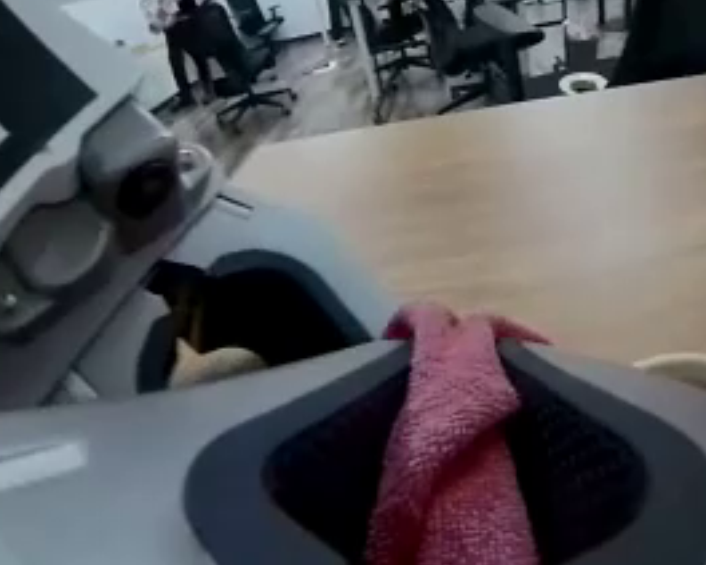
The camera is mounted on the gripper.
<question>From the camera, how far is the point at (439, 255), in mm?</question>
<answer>235</answer>
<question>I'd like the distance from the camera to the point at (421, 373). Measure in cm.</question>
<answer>9.8</answer>
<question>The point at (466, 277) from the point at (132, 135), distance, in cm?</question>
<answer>16.9</answer>
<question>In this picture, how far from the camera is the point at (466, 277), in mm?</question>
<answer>217</answer>
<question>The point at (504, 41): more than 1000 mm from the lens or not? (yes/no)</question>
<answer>no</answer>
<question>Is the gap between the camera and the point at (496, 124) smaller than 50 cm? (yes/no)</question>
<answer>yes</answer>
